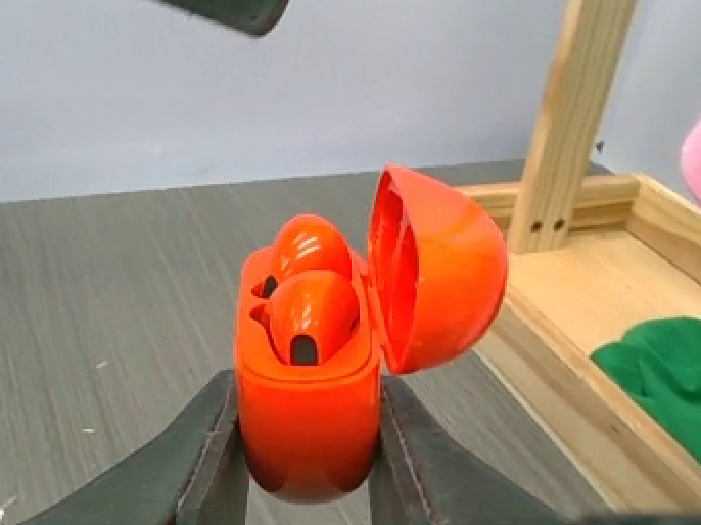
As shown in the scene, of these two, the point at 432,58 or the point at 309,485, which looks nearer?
the point at 309,485

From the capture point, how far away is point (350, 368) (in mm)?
104

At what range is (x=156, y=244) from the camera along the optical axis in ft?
1.941

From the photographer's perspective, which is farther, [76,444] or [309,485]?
[76,444]

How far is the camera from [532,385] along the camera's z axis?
0.473 metres

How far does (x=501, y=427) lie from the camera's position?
46.4 cm

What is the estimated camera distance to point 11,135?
656 mm

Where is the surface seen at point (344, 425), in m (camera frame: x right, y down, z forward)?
(-0.001, 0.022, 0.105)

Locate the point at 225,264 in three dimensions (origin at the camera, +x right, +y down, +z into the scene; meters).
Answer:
(-0.090, 0.002, 0.578)

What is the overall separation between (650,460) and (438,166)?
0.436 m

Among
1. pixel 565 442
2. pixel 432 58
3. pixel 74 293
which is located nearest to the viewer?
pixel 565 442

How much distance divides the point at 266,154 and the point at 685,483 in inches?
19.69

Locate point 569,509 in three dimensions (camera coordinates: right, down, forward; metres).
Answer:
(0.114, 0.129, 0.416)

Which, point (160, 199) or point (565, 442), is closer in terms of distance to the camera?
point (565, 442)

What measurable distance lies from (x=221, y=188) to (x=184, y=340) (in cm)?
21.6

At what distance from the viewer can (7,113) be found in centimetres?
64.5

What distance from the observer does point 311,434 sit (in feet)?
0.343

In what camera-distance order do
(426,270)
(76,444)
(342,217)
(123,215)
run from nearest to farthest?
(426,270), (76,444), (123,215), (342,217)

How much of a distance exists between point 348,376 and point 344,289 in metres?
0.016

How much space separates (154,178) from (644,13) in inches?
19.74

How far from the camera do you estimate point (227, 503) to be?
111 millimetres

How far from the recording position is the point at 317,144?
0.783m

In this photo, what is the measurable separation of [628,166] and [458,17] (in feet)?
0.783
